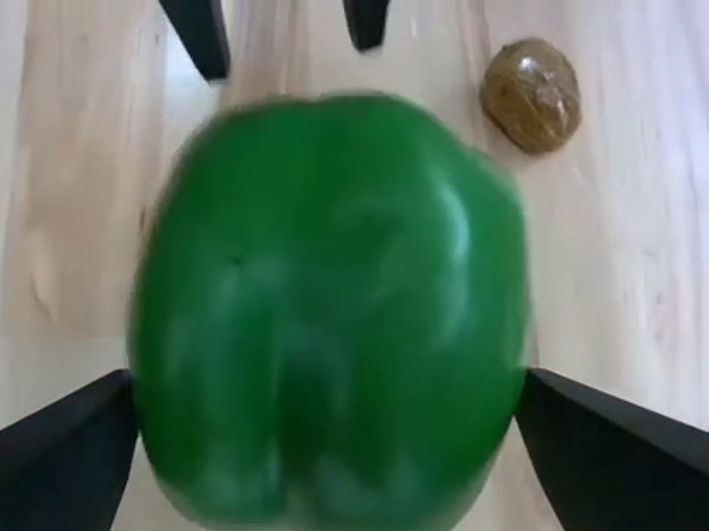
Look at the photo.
To face the green pepper located at (329, 314) head-on, the hand should translate five millimetres left and twenty-five millimetres up.
The camera depth at the green pepper located at (329, 314) is eighty-two millimetres.
